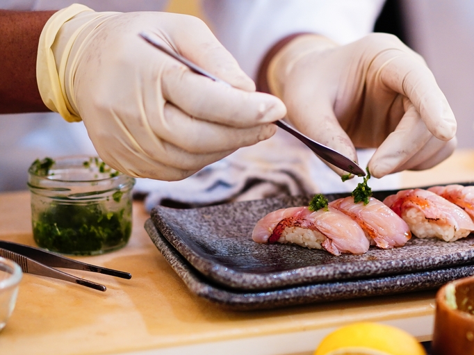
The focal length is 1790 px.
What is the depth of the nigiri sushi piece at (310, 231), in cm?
121.5
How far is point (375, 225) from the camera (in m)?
1.219
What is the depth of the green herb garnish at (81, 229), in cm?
121.7
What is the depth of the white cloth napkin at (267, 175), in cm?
144.1
